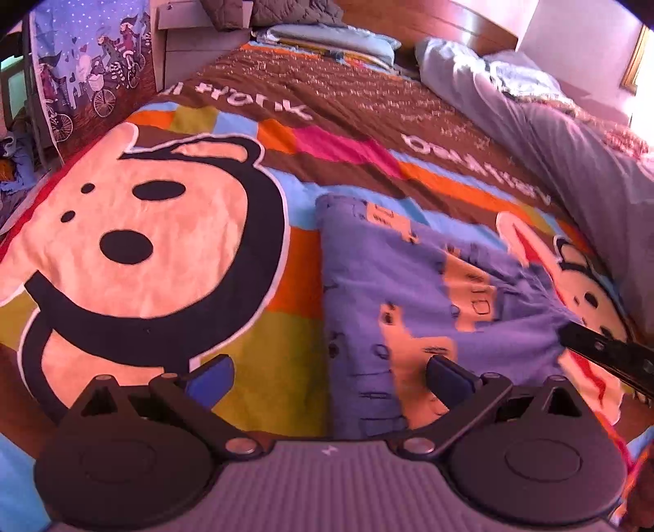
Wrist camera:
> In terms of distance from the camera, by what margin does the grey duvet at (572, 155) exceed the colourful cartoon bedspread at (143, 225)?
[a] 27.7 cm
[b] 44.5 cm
a
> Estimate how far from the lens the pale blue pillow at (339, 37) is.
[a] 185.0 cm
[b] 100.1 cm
b
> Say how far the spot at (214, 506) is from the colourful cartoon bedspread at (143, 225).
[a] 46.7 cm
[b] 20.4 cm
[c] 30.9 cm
b
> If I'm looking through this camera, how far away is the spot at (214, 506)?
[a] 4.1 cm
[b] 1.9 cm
a
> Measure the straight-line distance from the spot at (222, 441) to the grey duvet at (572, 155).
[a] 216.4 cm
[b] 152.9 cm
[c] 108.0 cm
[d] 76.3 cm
d
